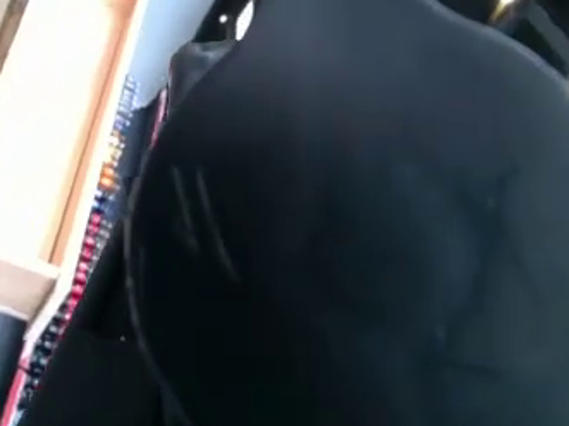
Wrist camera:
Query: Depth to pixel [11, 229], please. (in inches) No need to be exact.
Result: 31 inches
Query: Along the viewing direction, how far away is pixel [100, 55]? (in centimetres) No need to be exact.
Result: 127 centimetres
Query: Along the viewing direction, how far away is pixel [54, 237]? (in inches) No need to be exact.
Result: 33 inches
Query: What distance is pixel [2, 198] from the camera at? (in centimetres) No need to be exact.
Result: 83 centimetres
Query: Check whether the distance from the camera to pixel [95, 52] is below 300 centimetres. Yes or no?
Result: Yes
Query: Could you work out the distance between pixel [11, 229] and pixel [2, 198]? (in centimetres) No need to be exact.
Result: 6 centimetres
